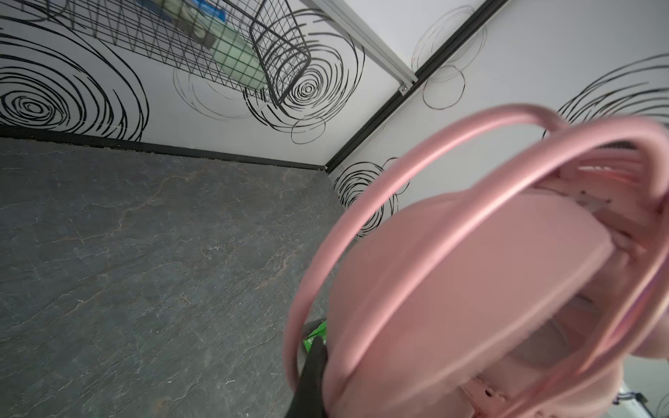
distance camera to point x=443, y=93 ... 27.5 inches
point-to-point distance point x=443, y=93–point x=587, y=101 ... 12.3 inches
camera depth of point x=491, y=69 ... 24.5 inches
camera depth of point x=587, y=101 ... 20.3 inches
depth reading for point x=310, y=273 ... 3.0 inches
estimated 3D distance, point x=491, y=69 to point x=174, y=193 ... 32.8 inches
